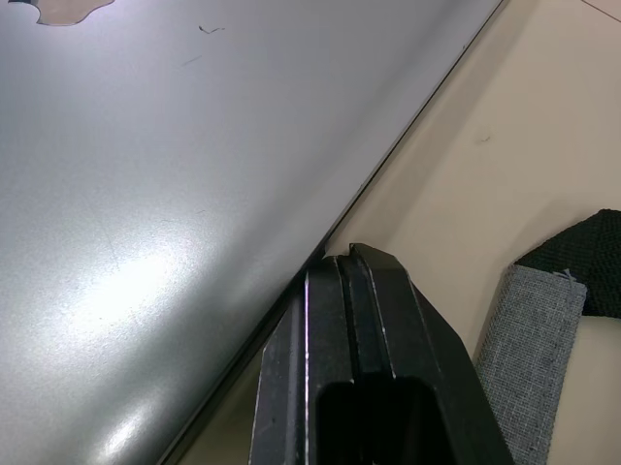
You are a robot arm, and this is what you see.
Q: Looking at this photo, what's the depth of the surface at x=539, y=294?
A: 10.0 cm.
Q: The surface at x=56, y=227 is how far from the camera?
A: 8.3 cm.
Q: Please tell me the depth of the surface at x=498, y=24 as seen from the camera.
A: 14.2 cm.
